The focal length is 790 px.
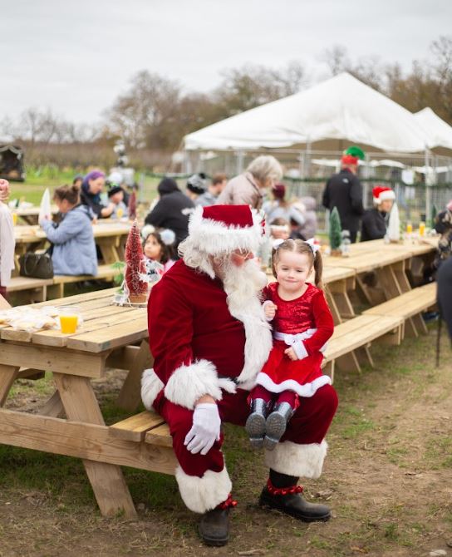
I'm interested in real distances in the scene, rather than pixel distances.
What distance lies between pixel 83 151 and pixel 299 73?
1647cm

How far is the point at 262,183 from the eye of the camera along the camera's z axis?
7.38m

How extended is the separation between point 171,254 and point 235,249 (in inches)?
113

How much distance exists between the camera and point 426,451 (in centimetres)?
492

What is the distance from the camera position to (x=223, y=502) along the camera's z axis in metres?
3.54

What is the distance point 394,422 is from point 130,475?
2.10 metres

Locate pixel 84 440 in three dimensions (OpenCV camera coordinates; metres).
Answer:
(-0.67, 0.76, 3.74)

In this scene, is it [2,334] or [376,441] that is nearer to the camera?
[2,334]

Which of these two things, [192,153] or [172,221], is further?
[192,153]

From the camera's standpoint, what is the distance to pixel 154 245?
620cm

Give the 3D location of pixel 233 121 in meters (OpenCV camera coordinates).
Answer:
(0.16, -3.62, 18.31)

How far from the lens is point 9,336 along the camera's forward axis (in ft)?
12.1

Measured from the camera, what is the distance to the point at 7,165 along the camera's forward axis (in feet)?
84.6

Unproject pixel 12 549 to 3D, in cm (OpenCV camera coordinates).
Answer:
(-92, 116, 339)

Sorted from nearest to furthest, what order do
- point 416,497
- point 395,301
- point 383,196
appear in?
point 416,497 < point 395,301 < point 383,196

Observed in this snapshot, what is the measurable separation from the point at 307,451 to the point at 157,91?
51453mm

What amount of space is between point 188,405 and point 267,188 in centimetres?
426

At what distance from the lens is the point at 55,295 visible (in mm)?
8289

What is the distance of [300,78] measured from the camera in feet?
156

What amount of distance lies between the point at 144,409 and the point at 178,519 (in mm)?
1587

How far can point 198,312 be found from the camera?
143 inches

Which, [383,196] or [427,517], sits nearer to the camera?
[427,517]

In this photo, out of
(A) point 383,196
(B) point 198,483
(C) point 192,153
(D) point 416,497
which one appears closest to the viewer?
(B) point 198,483
